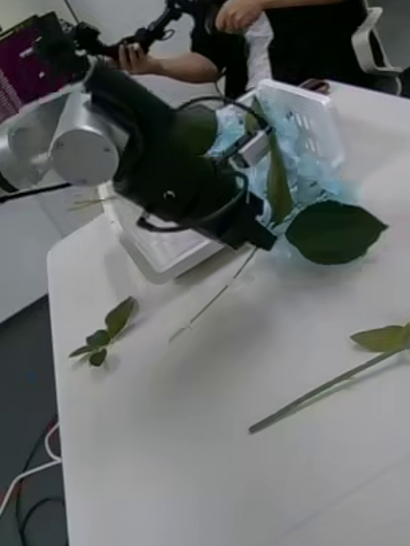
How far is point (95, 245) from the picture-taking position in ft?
3.50

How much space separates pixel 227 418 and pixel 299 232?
23.1 centimetres

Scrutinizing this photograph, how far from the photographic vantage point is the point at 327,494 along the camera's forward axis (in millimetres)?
433

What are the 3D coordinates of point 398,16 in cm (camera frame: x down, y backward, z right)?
(-130.4, -268.9, 98.4)

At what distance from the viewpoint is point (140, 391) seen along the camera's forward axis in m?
0.65

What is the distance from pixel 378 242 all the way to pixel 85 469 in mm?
442

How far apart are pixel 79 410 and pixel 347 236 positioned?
0.40m

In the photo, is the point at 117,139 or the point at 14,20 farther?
the point at 14,20

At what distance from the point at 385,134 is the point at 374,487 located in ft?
2.00

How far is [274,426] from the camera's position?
51.4 cm

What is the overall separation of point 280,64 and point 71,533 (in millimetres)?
1322

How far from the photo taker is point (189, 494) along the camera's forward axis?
498 mm

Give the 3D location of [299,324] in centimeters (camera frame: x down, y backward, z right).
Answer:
(6.0, -60.7, 10.9)

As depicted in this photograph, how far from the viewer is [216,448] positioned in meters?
0.53

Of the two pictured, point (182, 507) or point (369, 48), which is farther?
point (369, 48)

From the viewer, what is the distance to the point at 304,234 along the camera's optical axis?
0.63 m

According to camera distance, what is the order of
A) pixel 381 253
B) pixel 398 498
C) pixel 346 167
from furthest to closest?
1. pixel 346 167
2. pixel 381 253
3. pixel 398 498

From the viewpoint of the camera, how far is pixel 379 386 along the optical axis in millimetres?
490

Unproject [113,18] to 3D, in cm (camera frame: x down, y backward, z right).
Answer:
(-109.6, -227.7, -39.4)

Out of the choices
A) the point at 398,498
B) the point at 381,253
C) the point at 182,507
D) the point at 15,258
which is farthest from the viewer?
the point at 15,258

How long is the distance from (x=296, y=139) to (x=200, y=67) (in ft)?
2.40

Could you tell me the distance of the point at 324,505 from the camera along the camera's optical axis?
0.43 meters

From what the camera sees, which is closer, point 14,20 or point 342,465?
point 342,465
